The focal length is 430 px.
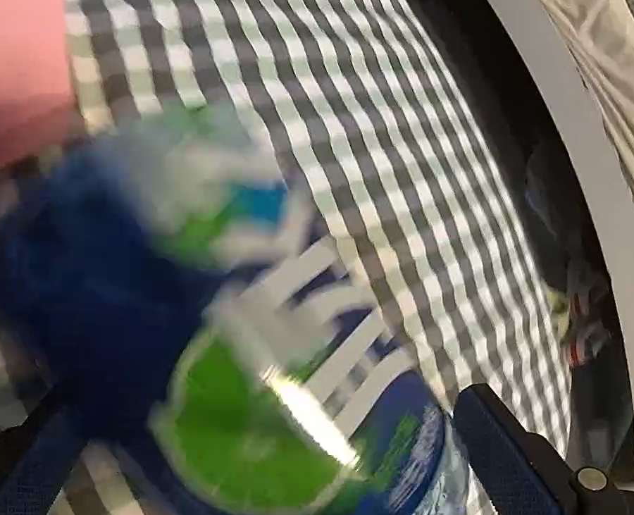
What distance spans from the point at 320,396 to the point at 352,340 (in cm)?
1.4

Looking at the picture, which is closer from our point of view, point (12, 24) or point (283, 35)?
point (12, 24)

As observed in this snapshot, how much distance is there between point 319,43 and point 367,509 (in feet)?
0.629

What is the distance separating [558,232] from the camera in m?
1.323

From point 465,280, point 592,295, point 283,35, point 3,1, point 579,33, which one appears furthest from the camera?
point 592,295

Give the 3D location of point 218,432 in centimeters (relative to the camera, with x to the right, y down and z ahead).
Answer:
(-1.7, 3.1, 7.0)

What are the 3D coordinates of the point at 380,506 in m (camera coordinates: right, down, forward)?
(0.013, 0.047, 0.073)

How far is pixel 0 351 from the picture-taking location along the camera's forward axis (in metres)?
0.095

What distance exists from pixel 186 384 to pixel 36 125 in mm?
77

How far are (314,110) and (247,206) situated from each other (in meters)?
0.110

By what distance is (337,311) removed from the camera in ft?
0.277

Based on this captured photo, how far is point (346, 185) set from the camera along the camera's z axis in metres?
0.178

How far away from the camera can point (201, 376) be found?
0.071 meters

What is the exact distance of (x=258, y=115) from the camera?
0.162 metres

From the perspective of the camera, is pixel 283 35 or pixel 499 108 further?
pixel 499 108

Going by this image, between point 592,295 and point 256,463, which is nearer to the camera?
point 256,463

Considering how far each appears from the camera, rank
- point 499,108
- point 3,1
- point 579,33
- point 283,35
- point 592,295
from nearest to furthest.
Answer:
point 3,1 → point 283,35 → point 579,33 → point 592,295 → point 499,108

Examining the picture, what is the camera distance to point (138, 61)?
138 millimetres

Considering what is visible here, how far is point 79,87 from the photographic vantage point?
124 mm

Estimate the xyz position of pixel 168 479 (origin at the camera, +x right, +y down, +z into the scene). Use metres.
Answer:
(-0.028, 0.044, 0.073)

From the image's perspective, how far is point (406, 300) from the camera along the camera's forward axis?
18.2 cm

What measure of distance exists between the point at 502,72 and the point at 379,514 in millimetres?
1537
